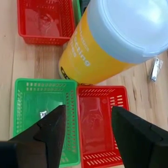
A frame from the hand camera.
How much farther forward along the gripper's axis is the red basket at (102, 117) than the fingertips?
I'd say 21.0 cm.
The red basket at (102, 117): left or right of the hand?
Pretty sure it's right.
